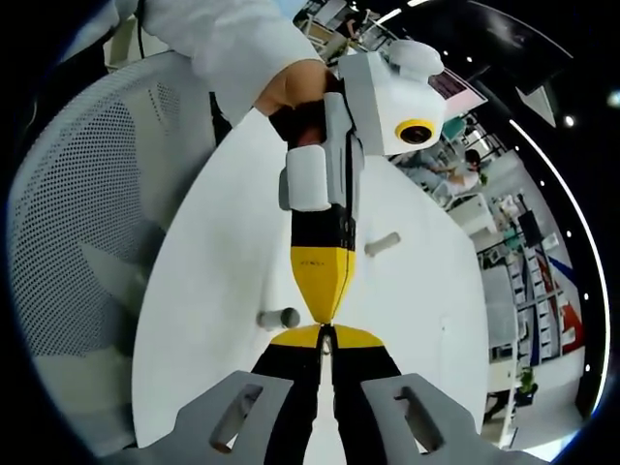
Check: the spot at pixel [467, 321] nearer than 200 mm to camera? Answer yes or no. no
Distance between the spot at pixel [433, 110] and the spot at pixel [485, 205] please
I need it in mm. Straight-line distance, the spot at pixel [433, 110] to the spot at pixel [485, 205]: 3683 mm.
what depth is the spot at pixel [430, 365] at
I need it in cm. In camera coordinates, the spot at pixel [430, 365] has a depth of 33.8 cm.
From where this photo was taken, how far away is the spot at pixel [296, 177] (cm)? The spot at pixel [296, 177] lies at roughly 9.2 cm from the camera.
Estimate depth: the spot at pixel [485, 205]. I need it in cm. The spot at pixel [485, 205] appears at a camera distance of 258.3 cm.
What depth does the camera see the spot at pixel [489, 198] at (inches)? The range from the camera to the spot at pixel [489, 198] is 151.9 in.
